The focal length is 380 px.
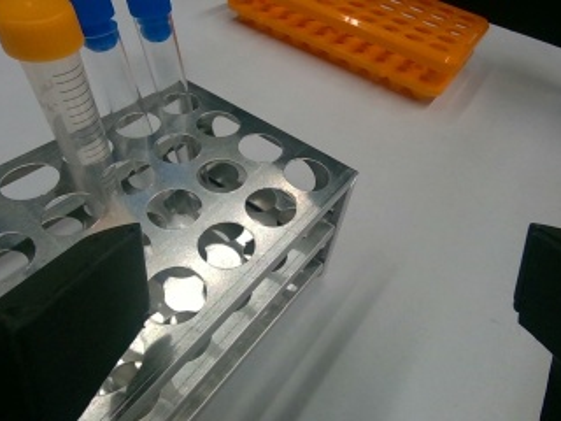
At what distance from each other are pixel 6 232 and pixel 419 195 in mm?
230

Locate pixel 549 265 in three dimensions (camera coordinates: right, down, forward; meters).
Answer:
(0.054, 0.011, 0.074)

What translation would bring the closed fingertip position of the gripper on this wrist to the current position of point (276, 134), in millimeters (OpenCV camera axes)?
(-17, -40, 55)

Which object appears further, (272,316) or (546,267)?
(272,316)

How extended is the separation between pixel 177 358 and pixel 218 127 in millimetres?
105

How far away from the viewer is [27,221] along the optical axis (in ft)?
0.405

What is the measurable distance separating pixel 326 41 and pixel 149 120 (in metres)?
0.244

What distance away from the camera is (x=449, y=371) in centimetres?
18.1

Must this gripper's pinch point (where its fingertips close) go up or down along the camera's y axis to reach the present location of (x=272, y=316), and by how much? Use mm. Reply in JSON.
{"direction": "down", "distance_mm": 42}

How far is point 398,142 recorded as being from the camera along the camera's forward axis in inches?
11.64

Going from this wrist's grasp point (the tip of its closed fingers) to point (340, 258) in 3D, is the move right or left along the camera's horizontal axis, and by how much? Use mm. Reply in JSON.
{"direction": "right", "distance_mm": 20}

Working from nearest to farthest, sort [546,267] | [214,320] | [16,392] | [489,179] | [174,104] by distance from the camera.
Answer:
[16,392] < [546,267] < [214,320] < [174,104] < [489,179]

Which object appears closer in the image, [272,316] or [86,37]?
[86,37]

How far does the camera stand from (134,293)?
0.262 feet

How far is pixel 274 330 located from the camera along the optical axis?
186 mm

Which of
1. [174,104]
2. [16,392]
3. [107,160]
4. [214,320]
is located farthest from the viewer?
[174,104]

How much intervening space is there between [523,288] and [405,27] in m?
0.312

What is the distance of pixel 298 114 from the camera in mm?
305

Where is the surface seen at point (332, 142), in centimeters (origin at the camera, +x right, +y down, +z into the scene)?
(3.9, -5.1, 28.7)

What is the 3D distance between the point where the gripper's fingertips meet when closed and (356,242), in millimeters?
120

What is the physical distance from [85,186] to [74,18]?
0.178ft

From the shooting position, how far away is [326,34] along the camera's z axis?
1.173 ft

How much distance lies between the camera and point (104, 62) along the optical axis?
0.138m

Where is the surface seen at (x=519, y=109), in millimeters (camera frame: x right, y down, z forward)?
(228, -96, 351)

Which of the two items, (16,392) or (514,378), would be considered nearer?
(16,392)

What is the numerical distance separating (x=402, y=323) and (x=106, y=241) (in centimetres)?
16.3

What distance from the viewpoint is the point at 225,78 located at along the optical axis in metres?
0.329
